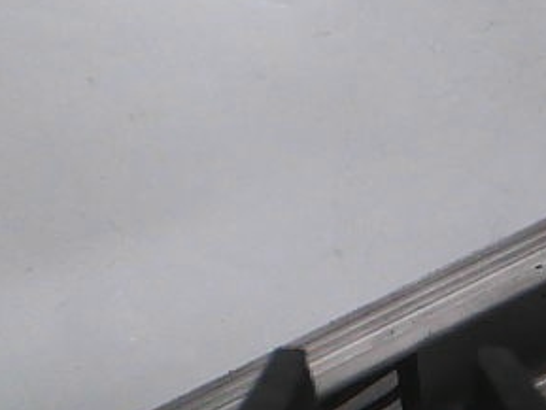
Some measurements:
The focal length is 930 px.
[request] If I'm looking through this camera, how far away is point <180, 365>? Answer in millimetres. No need to be exact.
[reply] 266 millimeters from the camera.
[request] how far away is point <320, 365> from the camera in this shot
Answer in millimetres. No need to be exact.
[reply] That's 273 millimeters.
[request] Estimate, in the real 3D scene, the distance from point <180, 365> to point <484, 102>. Answer in millimetres. No need to be exact.
[reply] 112 millimeters or so.
[request] In this picture, how far from the camera is point <14, 316>? Answer in millimetres. No need to be exact.
[reply] 249 millimeters.
[request] distance camera point <291, 21>
Answer in millimetres. No need to be exact.
[reply] Roughly 240 millimeters.
[request] For this image, determine the depth of point <131, 85>. Answer in millimetres. No need to be exact.
[reply] Somewhere near 236 millimeters.
[request] What is the depth value of point <195, 12>? Answer in millimetres. No need to be exact.
[reply] It's about 233 millimeters away.
